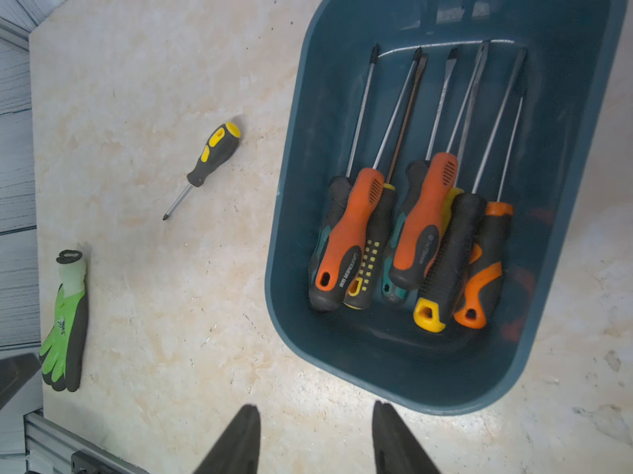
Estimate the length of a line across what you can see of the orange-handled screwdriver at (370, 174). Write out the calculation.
Real size: about 20.2 cm
Opposite edges: (322, 310), (416, 49)
Apparent size = sqrt((416 - 322)^2 + (310 - 49)^2) = 277 px
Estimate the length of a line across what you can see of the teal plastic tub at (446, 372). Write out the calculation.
Real size: about 16.5 cm
Opposite edges: (285, 144), (569, 218)
Apparent size = sqrt((569 - 285)^2 + (218 - 144)^2) = 293 px
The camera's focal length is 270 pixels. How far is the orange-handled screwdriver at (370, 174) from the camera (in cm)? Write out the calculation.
Depth = focal length * real size / apparent size = 270 * 20.2 / 277 = 19.7 cm
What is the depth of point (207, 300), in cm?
32.4
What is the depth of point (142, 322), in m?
0.38
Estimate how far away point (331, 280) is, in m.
0.19
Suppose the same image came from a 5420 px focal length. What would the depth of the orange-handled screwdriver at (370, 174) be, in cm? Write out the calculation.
Depth = focal length * real size / apparent size = 5420 * 20.2 / 277 = 395.2 cm
